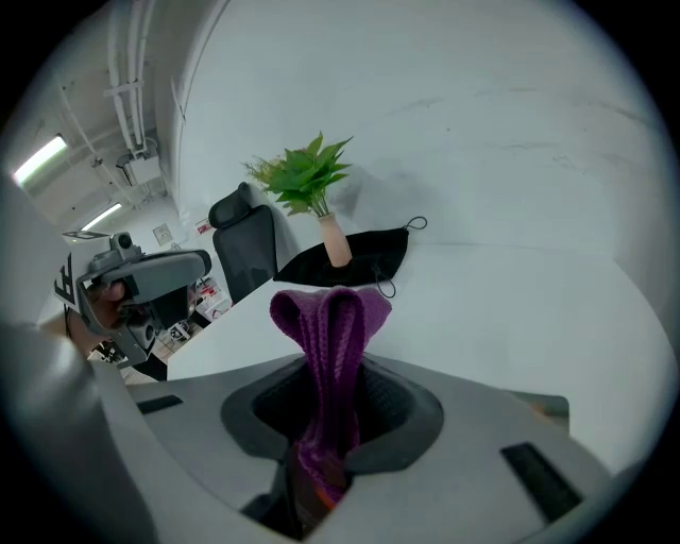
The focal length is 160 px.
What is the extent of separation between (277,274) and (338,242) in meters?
0.212

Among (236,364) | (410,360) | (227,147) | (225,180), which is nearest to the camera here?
(410,360)

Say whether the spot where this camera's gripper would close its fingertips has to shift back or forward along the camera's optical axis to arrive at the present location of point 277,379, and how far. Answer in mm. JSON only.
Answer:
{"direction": "back", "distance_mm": 36}

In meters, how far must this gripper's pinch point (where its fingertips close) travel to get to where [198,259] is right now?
0.136

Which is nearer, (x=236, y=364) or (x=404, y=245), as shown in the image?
(x=236, y=364)

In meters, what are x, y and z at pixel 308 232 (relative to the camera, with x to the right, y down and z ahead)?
(-0.117, -0.162, 0.616)

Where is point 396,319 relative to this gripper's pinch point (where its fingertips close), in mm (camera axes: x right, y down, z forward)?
(88, 11, 105)

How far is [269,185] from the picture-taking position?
278 millimetres

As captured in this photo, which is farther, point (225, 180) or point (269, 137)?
point (225, 180)

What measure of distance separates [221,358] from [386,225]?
18.84 inches

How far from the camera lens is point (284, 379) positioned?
7.2 centimetres

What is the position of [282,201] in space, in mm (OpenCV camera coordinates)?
(-109, -139, 286)

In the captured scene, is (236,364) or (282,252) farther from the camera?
(282,252)

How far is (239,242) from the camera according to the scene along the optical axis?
758 mm

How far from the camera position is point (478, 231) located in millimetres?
279

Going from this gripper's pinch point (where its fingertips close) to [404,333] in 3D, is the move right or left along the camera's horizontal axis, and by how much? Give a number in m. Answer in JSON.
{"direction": "right", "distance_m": 0.091}

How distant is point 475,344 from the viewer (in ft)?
0.451

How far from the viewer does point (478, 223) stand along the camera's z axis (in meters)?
0.272

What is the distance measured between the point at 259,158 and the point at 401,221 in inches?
23.94

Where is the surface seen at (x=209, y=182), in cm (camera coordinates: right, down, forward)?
(-97.6, -69.3, 93.0)

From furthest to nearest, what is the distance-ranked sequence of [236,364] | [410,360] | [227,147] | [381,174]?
[227,147]
[381,174]
[236,364]
[410,360]

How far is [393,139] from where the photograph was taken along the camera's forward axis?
0.281 m

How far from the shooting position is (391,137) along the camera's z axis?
0.280m

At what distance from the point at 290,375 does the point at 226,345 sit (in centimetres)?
28.2

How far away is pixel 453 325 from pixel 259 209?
2.558ft

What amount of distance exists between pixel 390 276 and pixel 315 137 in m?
0.432

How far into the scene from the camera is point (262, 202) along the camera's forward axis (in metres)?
0.668
